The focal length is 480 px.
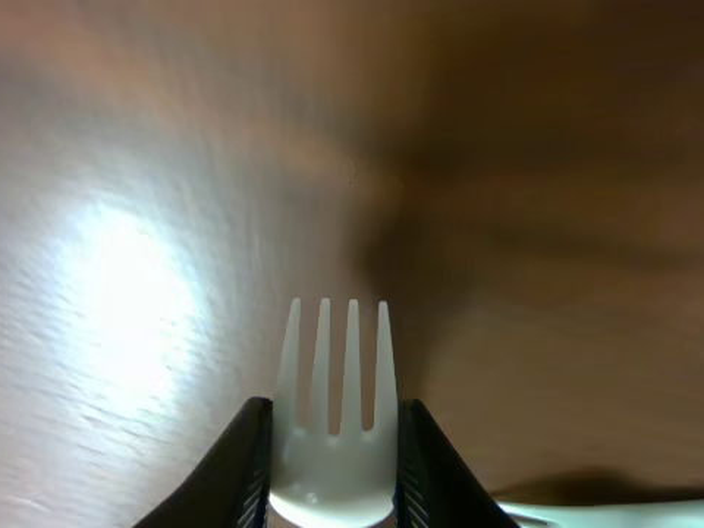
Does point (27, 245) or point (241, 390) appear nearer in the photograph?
point (27, 245)

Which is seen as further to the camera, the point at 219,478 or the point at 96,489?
the point at 96,489

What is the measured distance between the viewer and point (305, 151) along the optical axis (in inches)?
4.97

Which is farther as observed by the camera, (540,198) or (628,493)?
(628,493)

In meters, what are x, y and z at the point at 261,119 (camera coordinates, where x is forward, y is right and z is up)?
(0.123, -0.024, 0.038)

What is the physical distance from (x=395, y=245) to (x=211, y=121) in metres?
0.060

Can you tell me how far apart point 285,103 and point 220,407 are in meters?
0.097

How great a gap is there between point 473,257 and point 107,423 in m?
0.129

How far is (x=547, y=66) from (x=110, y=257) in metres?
0.129

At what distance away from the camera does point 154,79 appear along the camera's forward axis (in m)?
0.118

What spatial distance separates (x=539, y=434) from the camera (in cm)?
16.5

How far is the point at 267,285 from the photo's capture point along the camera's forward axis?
14.0 centimetres

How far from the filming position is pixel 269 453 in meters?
0.082

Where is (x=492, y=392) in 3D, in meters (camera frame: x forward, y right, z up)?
(0.157, 0.046, -0.042)

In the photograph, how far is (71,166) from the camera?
124mm

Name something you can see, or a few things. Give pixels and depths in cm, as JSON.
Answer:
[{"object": "white plastic fork", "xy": [333, 473], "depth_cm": 8.6}]

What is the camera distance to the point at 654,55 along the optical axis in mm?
123

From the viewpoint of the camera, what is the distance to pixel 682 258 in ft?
0.471
